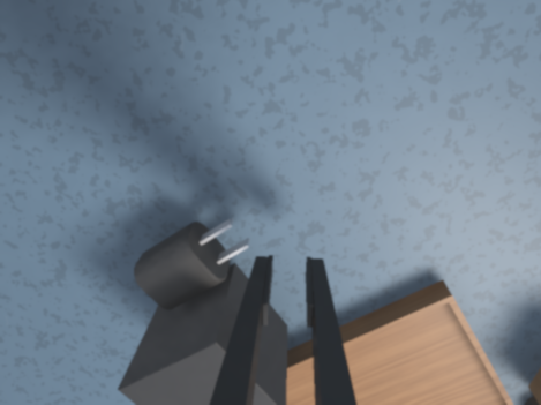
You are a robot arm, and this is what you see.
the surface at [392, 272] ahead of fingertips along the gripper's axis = 25 mm
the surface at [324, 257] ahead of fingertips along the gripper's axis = 25 mm
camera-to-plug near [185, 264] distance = 153 mm
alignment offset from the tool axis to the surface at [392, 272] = right 53 mm / down 22 mm
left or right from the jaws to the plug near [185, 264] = left
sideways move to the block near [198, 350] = left 35 mm
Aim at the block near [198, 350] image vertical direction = down
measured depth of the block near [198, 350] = 138 mm
